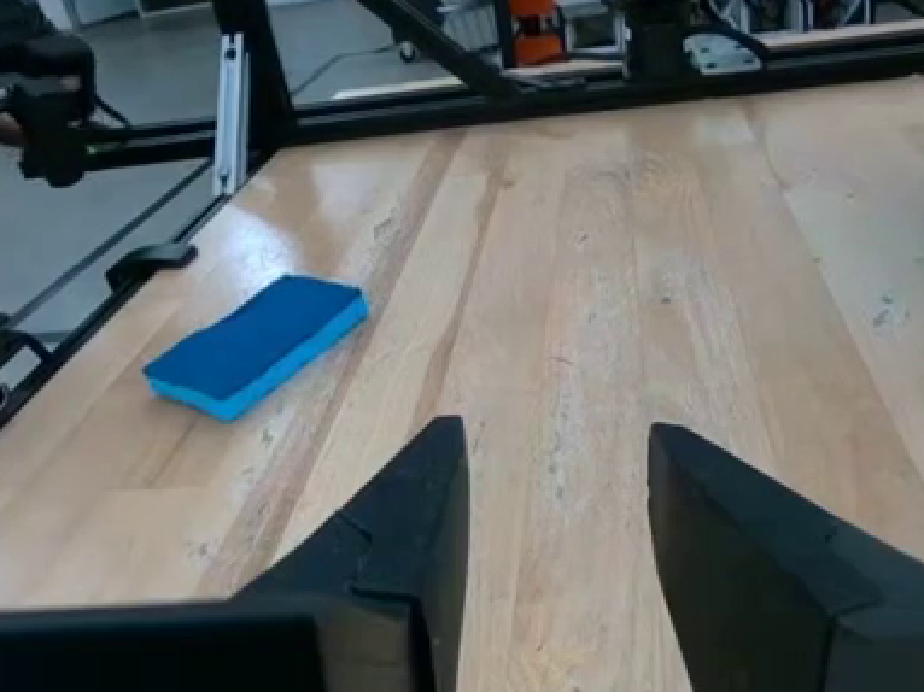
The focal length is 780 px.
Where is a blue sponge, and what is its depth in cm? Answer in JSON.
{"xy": [232, 362], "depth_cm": 40.0}
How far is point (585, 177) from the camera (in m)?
0.567
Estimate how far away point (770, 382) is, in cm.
33.7
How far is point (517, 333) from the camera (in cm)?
40.0
